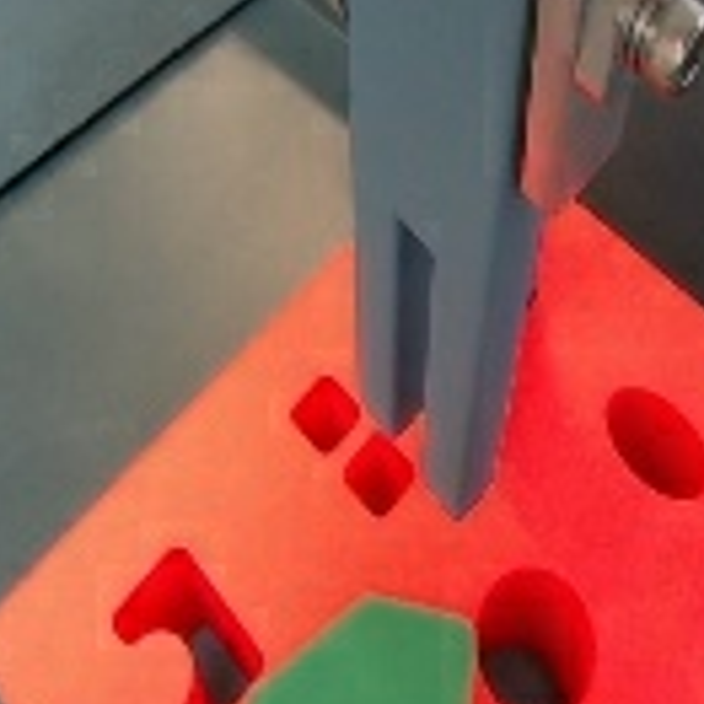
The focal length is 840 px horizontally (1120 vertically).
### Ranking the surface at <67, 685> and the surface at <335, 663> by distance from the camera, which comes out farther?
surface at <67, 685>

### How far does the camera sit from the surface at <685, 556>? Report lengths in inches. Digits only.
10.3

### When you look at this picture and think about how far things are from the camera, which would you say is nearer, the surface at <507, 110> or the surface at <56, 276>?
surface at <507, 110>

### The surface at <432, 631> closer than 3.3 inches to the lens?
no

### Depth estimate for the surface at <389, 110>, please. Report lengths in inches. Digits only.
5.9

